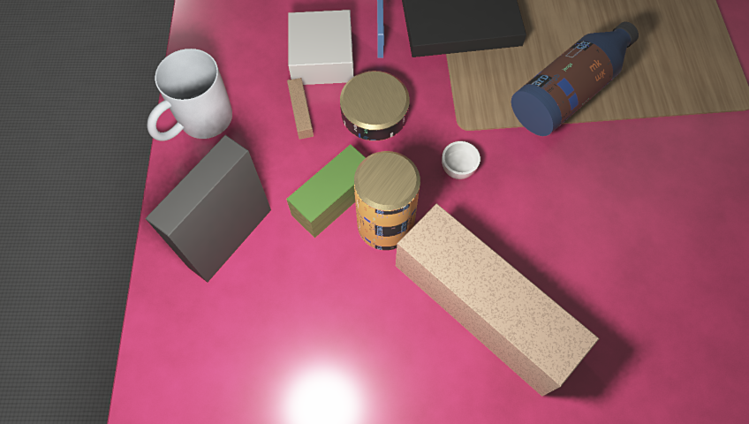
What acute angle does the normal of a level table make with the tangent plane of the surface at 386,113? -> about 90 degrees
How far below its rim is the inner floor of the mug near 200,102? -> about 8 cm
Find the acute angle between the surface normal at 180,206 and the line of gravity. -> about 0 degrees
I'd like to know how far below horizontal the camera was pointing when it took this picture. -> about 66 degrees
